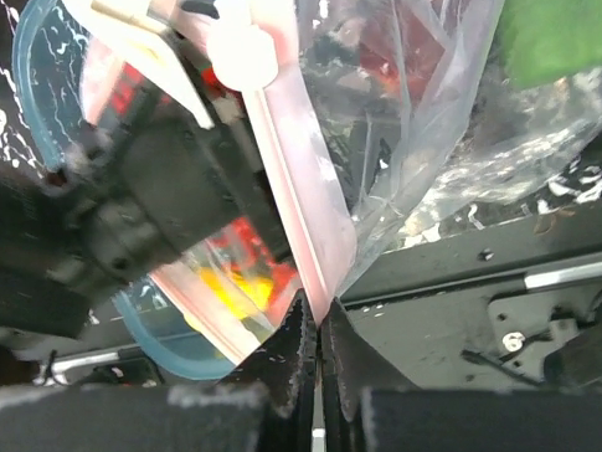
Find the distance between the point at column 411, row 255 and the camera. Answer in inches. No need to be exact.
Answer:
around 16 inches
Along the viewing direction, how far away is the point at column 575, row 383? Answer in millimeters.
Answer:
around 231 millimeters
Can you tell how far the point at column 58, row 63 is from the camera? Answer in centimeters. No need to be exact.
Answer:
around 55 centimeters
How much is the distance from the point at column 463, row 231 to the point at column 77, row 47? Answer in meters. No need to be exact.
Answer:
around 0.44 meters
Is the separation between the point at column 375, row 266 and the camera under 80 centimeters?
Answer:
yep
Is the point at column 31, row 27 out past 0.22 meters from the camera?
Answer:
yep
